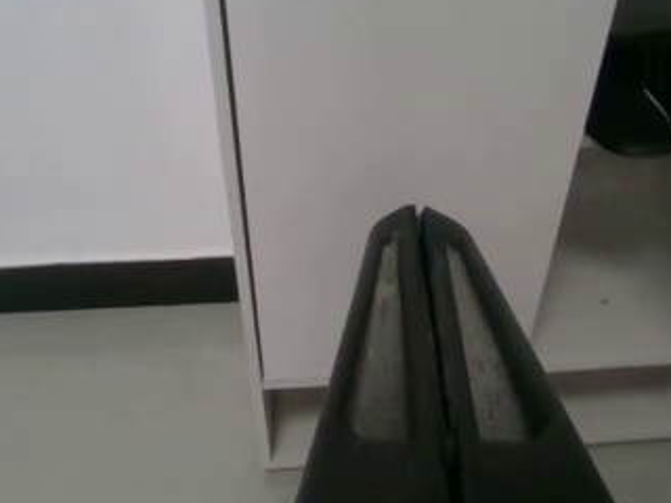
Find the depth of the spot at (491, 221). No need to be exact. 559 mm
I'd like the distance from the camera to the spot at (646, 397). No need to be exact. 803 mm
Say the depth of the spot at (305, 208). No need to be exact. 535 mm
